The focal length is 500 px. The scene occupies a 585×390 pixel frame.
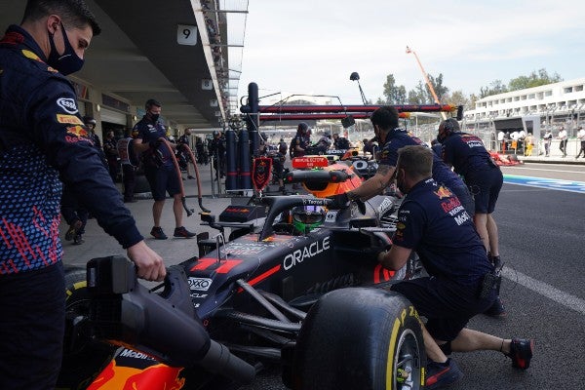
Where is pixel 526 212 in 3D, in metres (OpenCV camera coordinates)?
(4.37, 0.32, 9.34)

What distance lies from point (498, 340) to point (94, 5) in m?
7.35

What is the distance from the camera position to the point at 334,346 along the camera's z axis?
2047mm

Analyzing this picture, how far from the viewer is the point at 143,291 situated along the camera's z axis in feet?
5.62

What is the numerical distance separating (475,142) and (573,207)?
5224mm

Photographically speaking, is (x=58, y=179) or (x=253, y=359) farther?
(x=253, y=359)

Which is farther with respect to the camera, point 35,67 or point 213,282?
point 213,282

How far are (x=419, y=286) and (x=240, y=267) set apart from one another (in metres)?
1.09

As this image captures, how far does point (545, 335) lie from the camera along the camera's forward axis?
3660mm

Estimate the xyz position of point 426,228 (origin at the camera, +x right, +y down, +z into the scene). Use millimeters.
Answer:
(807, 202, 3016)

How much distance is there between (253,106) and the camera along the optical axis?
9602mm

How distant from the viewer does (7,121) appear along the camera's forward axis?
1.60 m

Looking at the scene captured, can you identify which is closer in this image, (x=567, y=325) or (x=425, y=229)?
(x=425, y=229)

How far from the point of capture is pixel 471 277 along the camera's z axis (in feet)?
9.70

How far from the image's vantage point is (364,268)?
12.9 ft

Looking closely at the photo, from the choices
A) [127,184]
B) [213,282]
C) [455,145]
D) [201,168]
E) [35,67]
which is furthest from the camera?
[201,168]

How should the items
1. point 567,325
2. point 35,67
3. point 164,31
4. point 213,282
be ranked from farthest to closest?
point 164,31 → point 567,325 → point 213,282 → point 35,67

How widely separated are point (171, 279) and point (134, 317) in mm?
416

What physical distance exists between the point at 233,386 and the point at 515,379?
1.78m

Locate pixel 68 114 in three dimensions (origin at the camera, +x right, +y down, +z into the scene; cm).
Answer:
(-73, -26, 164)

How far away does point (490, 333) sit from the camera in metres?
3.76

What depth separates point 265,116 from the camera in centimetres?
964

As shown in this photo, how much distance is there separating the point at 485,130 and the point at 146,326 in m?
35.6
